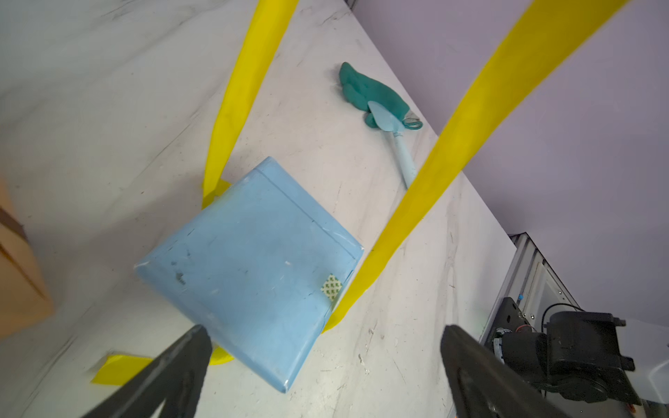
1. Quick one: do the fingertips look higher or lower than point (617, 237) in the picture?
In the picture, the fingertips appear lower than point (617, 237).
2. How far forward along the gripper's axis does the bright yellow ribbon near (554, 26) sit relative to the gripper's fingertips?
Around 0.6 in to go.
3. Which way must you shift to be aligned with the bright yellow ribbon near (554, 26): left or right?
From what I can see, right.
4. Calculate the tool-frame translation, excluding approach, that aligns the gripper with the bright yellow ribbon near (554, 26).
It's 2.4 in to the right and 3.9 in up in the gripper's frame.
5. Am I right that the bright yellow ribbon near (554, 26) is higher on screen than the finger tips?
Yes.
